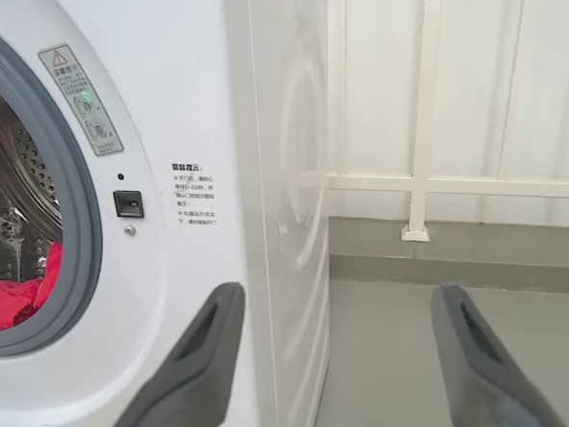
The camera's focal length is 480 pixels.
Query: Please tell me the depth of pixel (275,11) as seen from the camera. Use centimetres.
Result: 40.1
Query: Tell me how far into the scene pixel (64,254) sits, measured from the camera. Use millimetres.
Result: 416
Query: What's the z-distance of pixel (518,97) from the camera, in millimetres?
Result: 1102
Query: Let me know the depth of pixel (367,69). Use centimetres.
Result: 112.9
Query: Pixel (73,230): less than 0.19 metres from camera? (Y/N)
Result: N
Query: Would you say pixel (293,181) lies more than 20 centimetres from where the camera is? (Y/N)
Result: Y
